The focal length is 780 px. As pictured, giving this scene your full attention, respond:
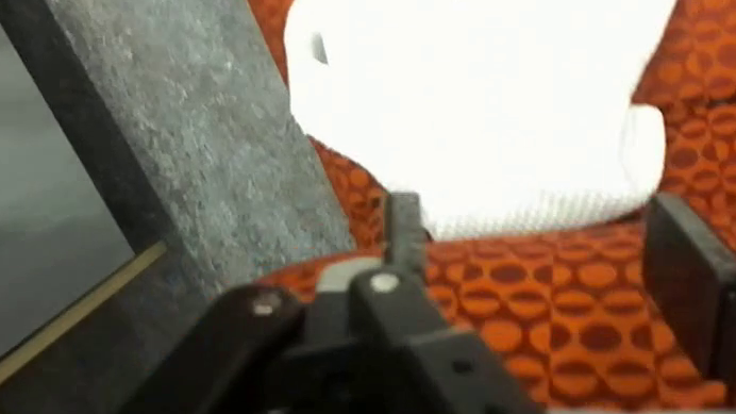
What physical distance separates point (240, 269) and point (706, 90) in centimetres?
86.4

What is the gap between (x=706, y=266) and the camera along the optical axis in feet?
0.440

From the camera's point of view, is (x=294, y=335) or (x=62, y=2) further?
(x=62, y=2)

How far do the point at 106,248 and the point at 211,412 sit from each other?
0.960 metres

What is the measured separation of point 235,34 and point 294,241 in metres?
0.298

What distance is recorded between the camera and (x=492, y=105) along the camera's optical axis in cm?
35.2

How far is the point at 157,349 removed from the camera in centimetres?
125.5

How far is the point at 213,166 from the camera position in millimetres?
1097

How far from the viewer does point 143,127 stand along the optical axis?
1.105 m

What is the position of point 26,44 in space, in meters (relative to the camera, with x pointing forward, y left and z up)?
(1.105, 0.485, 0.232)

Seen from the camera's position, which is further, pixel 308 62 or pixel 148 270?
pixel 148 270

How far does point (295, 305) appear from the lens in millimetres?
120

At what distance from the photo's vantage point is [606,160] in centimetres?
33.9

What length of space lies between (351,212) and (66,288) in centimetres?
58.7

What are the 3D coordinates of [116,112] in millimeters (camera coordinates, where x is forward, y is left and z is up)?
(1108, 356, 135)

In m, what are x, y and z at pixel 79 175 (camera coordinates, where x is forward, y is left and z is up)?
(1.004, 0.368, 0.042)

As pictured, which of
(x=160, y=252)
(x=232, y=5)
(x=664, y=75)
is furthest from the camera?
(x=160, y=252)

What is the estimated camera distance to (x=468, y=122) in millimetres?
355

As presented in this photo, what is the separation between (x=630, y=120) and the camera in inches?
14.07

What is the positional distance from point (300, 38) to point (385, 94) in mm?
59

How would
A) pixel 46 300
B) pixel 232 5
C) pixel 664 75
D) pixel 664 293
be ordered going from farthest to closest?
1. pixel 232 5
2. pixel 46 300
3. pixel 664 75
4. pixel 664 293

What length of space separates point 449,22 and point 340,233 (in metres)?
0.734

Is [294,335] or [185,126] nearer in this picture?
[294,335]
